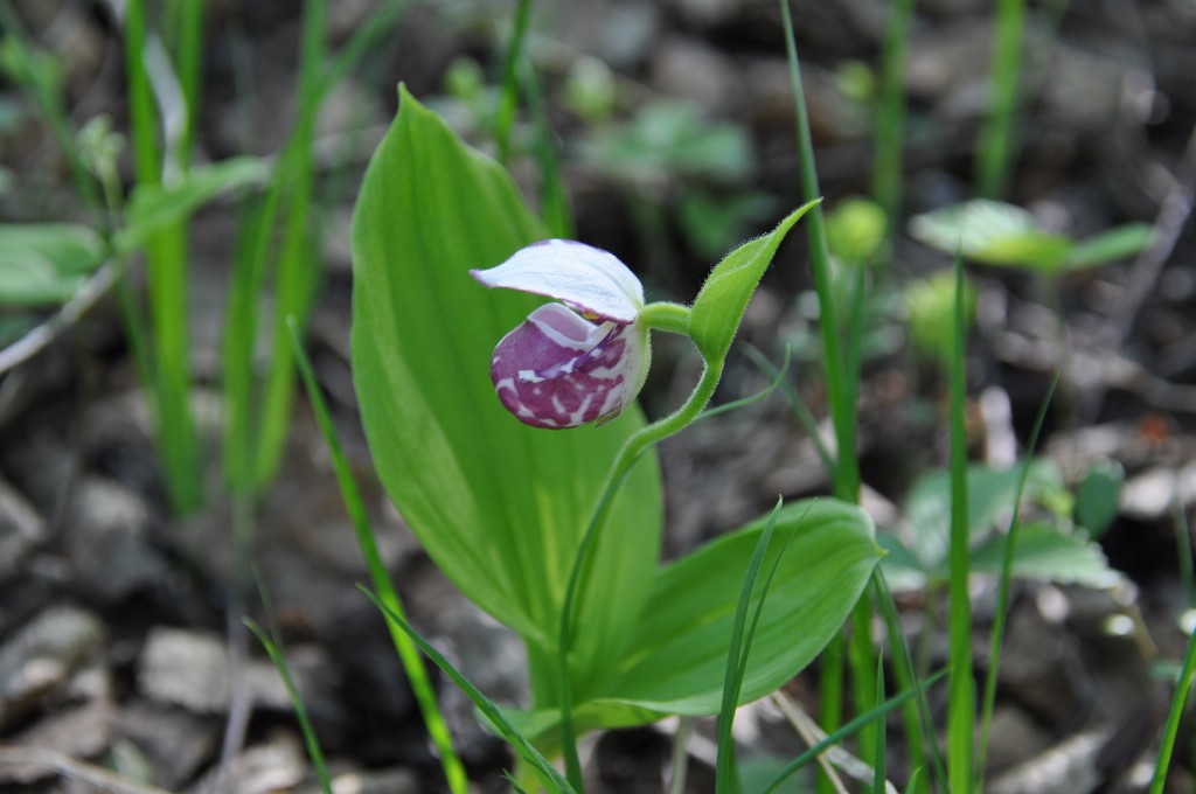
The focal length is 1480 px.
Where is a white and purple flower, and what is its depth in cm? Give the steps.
Location: (570, 335)
Edges: (570, 242), (570, 426)
Size in the image = 426 - 242 = 184 px
Physical size ≈ 2.5 cm
Depth = focal length · physical size / size in the image = 1480 · 2.5 / 184 = 20.1 cm
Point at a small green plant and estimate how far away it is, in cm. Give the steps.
Location: (1022, 239)
Edges: (909, 225), (1148, 244)
Size in the image = √((1148 - 909)² + (244 - 225)²) = 240 px
Physical size ≈ 4.9 cm
Depth = focal length · physical size / size in the image = 1480 · 4.9 / 240 = 30.2 cm
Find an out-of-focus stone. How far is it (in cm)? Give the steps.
Location: (209, 674)
Edges: (143, 663), (329, 685)
Size in the image = √((329 - 143)² + (685 - 663)²) = 187 px
Physical size ≈ 3.5 cm
Depth = focal length · physical size / size in the image = 1480 · 3.5 / 187 = 27.7 cm
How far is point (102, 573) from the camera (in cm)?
29.6
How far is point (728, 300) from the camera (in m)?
0.194
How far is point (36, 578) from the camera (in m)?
0.290
